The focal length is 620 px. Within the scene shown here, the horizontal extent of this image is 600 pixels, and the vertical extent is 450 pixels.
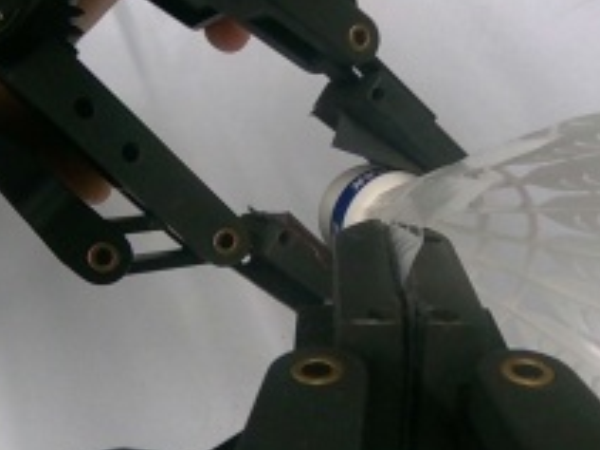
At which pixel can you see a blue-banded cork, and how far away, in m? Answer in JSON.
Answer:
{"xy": [356, 197], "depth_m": 0.125}

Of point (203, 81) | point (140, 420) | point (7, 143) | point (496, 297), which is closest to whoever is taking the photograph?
point (7, 143)

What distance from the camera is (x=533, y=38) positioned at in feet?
0.78

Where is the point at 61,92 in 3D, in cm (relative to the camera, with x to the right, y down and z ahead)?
(-3.8, -2.1, 10.4)

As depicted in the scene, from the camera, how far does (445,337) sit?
0.08 m

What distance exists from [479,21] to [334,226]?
0.528 feet

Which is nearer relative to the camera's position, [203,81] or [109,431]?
[109,431]

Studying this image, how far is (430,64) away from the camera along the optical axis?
0.25 metres

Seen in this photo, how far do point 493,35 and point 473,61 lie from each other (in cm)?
1.4

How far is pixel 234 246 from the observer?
119mm

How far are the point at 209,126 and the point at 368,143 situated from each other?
5.49 inches

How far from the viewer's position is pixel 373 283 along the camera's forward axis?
88 mm

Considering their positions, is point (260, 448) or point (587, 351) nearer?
point (260, 448)

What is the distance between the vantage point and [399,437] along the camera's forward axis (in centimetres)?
7.9

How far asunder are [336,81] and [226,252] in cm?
4.7

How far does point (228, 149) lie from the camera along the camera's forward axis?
0.853 feet

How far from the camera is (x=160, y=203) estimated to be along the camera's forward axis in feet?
0.37

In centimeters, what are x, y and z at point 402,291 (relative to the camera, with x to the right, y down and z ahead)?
(1.5, 1.0, 8.7)
